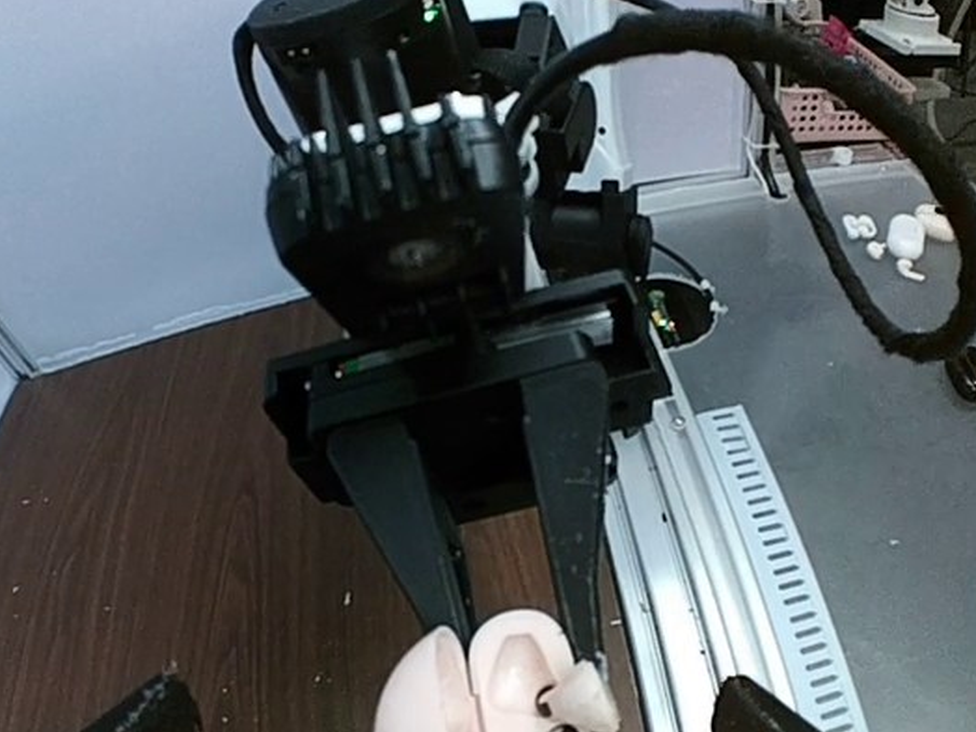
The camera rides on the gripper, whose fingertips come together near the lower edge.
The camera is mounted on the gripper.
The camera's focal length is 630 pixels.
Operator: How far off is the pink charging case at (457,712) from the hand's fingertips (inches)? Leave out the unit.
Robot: 0.5
